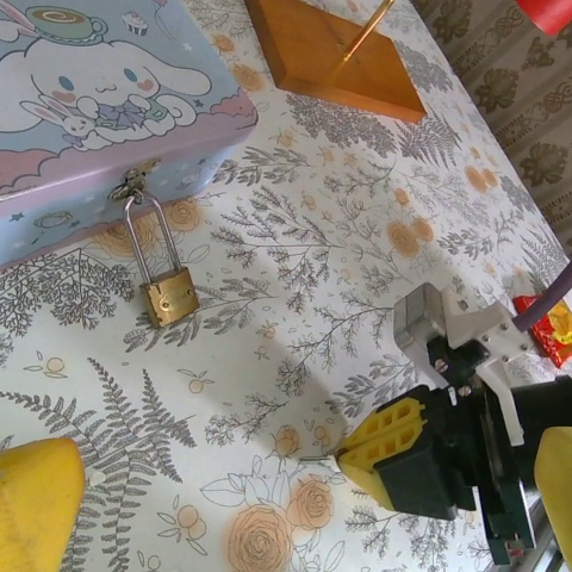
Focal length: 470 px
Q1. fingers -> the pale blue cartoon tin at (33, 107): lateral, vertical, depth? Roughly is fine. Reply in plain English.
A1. Shift 5 in to the left, 2 in up and 5 in forward.

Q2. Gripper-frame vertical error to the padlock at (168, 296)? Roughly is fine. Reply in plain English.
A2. The gripper's vertical error to the padlock at (168, 296), expressed in its own frame, is 2 in down.

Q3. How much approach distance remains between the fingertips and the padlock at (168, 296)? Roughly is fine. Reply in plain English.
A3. 6 in forward.

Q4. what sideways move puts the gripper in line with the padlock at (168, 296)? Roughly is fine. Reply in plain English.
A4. 3 in to the left, approximately.

